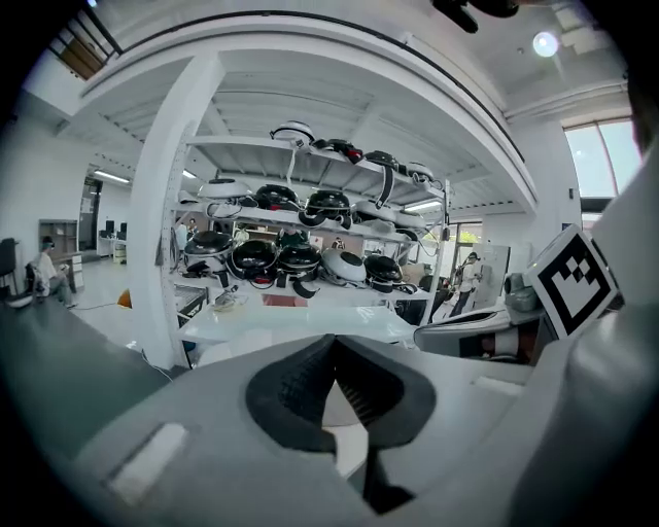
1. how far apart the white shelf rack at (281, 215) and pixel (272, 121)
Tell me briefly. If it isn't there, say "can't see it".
Between the white shelf rack at (281, 215) and pixel (272, 121), the distance is 1.846 m.
